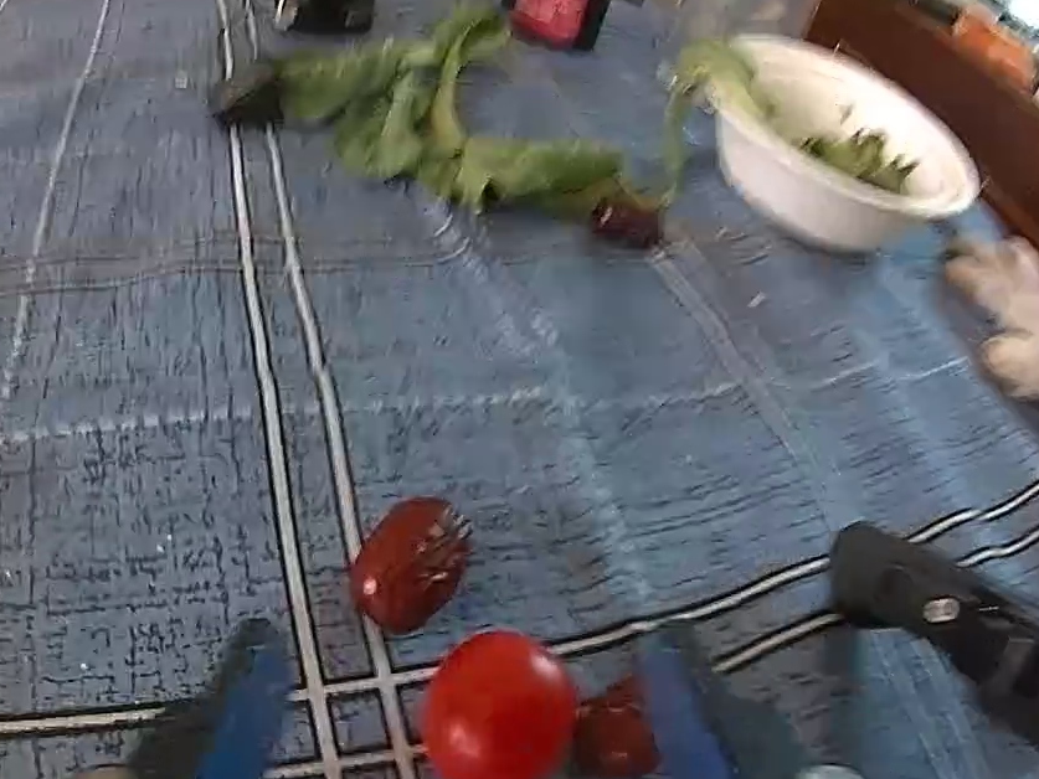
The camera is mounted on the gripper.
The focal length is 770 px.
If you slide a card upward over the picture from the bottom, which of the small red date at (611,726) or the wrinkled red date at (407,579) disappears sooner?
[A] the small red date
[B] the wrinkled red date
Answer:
[A]
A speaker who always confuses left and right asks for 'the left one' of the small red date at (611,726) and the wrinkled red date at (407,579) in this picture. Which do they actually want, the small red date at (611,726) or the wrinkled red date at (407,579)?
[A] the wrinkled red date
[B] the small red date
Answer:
[B]
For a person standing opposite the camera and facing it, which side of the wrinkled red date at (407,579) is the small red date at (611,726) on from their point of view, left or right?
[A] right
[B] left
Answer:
[B]
